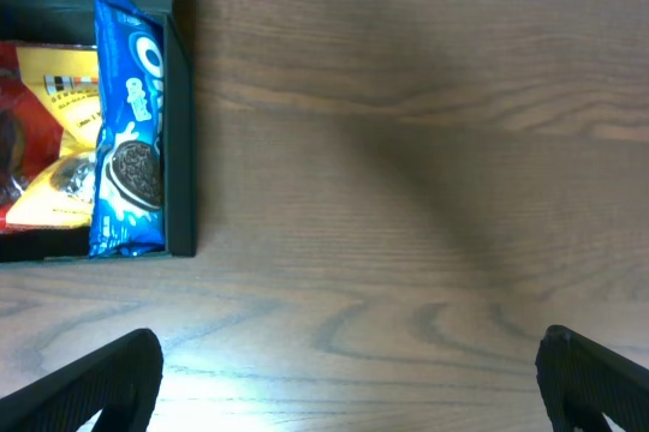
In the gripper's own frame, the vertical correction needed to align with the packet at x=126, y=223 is 4 centimetres down.
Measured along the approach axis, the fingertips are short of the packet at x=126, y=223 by 15 centimetres.
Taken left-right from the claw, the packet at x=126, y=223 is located 14 centimetres left.
